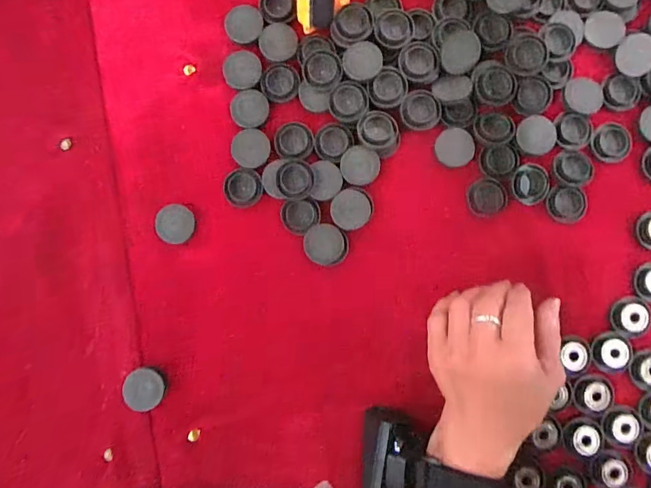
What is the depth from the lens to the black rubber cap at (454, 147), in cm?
34.7
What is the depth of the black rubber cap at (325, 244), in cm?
34.4
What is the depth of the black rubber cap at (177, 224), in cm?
34.9
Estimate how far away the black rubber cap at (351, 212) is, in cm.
34.5
